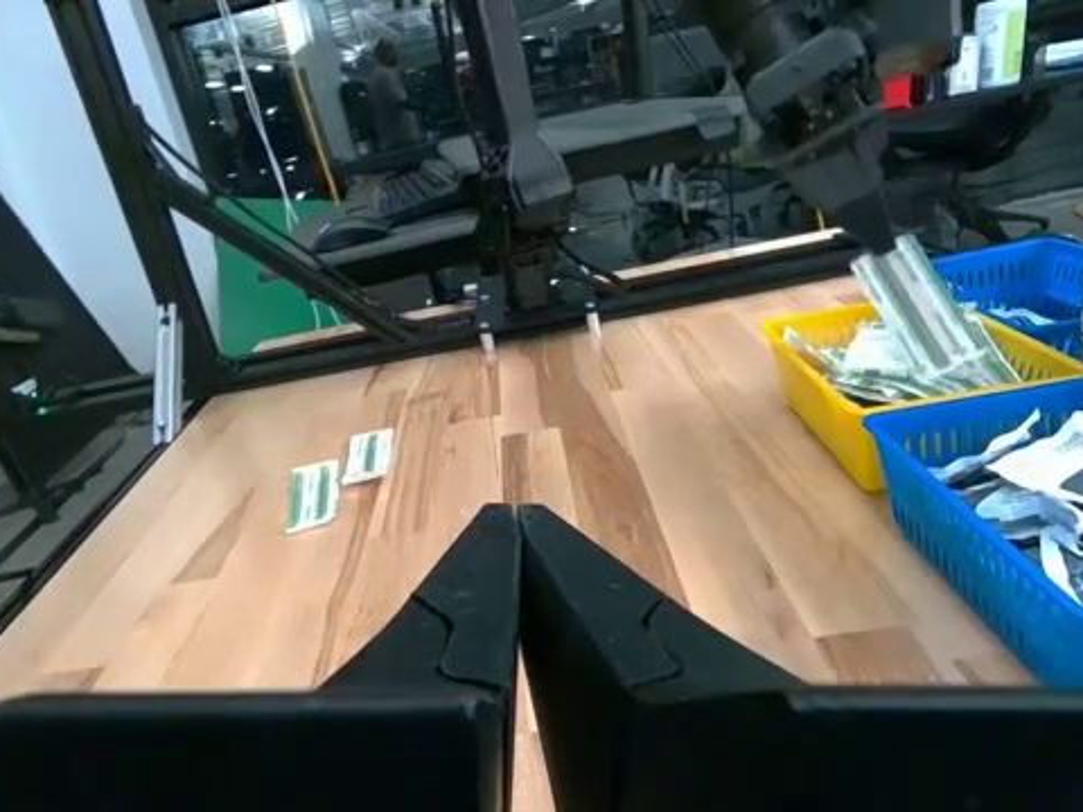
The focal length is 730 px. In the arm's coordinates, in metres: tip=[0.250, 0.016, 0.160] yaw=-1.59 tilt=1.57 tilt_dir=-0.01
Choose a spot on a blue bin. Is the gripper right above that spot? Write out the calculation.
Blue bin: pixel (1079, 646)
Going straight down, the gripper lands: below the image
Gap right in the image ≈ 0.161 m
Gap up in the image ≈ 0.093 m
Image right, in the arm's axes = (cos(yaw), sin(yaw)) = (cos(-1.59), sin(-1.59)) = (-0.019, -1.000)
Image up, in the arm's axes = (-sin(yaw), cos(yaw)) = (1.000, -0.019)
Move = gap right · image right + gap up · image up = 0.161 · (-0.019, -1.000) + 0.093 · (1.000, -0.019) = (0.090, -0.163) m
Target = tip + move = (0.250, 0.016) + (0.090, -0.163) = (0.340, -0.147) m
Length of the move = √(0.090² + (-0.163)²) = 0.186 m
Lined up (within 0.02 m)? 0.186 ≥ 0.02, so no
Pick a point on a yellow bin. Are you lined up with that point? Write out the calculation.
Yellow bin: pixel (824, 407)
Going straight down, the gripper lands: below the image
Gap right in the image ≈ 0.171 m
Gap up in the image ≈ 0.286 m
Image right, in the arm's axes = (cos(yaw), sin(yaw)) = (cos(-1.59), sin(-1.59)) = (-0.019, -1.000)
Image up, in the arm's axes = (-sin(yaw), cos(yaw)) = (1.000, -0.019)
Move = gap right · image right + gap up · image up = 0.171 · (-0.019, -1.000) + 0.286 · (1.000, -0.019) = (0.283, -0.176) m
Target = tip + move = (0.250, 0.016) + (0.283, -0.176) = (0.533, -0.160) m
Length of the move = √(0.283² + (-0.176)²) = 0.333 m
Lined up (within 0.02 m)? 0.333 ≥ 0.02, so no
